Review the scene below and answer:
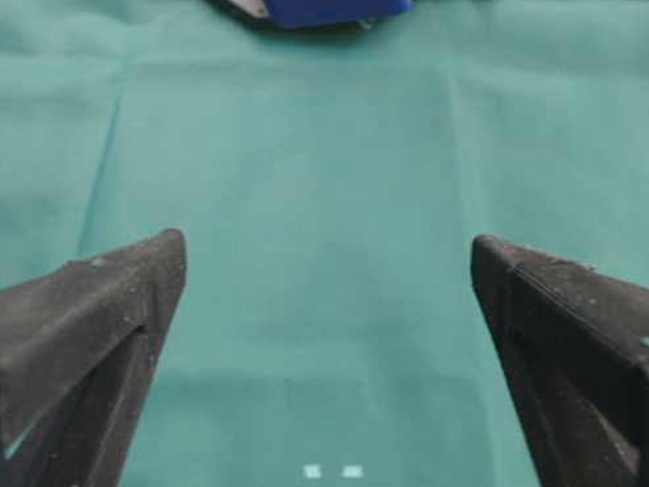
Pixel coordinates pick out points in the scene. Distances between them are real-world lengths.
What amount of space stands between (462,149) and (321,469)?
0.785 feet

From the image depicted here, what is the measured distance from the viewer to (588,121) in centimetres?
57.1

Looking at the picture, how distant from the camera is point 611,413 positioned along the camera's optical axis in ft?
0.349

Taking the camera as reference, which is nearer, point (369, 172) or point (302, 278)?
point (302, 278)

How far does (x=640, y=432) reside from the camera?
98 mm

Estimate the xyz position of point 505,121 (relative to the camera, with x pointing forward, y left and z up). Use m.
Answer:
(0.568, -0.124, 0.084)

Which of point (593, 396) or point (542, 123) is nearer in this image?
point (593, 396)

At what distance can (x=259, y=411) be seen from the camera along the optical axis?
1.420ft

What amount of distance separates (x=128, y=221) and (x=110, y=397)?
1.263 feet

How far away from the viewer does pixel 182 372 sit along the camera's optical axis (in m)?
0.446

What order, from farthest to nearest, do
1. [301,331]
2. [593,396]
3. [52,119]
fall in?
[52,119], [301,331], [593,396]

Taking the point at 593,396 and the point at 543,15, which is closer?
the point at 593,396

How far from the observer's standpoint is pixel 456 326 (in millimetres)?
466

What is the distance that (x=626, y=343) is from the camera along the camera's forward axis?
0.102m

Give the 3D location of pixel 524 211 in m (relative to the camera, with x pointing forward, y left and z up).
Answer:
(0.520, -0.125, 0.020)

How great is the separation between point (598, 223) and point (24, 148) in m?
0.371

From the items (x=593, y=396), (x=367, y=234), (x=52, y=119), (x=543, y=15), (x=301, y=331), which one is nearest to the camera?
(x=593, y=396)

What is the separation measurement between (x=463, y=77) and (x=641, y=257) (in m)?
0.181

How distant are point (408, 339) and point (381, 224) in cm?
8.2

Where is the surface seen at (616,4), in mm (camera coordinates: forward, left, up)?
(640, -227, 185)

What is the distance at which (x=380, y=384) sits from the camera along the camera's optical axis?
44.4 cm

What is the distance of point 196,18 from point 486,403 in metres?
0.363

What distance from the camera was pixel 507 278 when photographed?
5.68 inches
